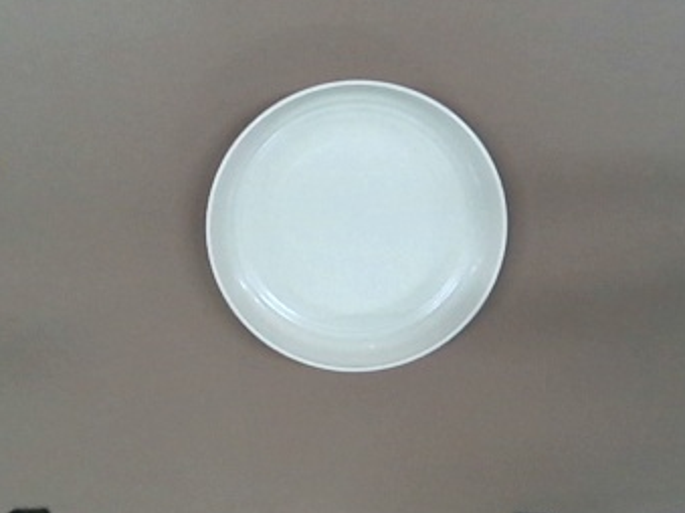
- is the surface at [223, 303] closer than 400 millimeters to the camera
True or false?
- False
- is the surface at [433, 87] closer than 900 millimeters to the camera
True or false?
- True
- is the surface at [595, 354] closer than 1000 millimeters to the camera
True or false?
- True
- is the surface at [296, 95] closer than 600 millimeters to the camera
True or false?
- True
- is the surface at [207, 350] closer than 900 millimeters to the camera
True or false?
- True
